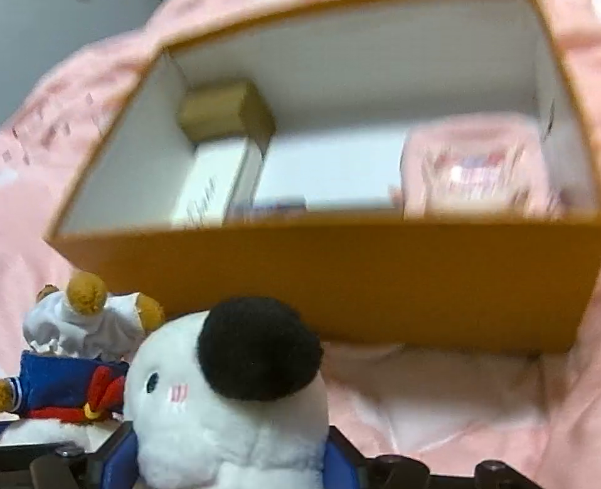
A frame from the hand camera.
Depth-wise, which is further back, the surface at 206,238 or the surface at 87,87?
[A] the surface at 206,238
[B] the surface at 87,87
B
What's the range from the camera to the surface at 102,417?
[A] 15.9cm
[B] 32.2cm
A
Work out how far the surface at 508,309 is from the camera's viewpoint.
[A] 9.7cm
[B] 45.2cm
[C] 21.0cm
C
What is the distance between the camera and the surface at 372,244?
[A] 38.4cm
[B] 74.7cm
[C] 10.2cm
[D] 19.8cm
D
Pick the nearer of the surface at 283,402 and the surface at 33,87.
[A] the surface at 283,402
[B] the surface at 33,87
A
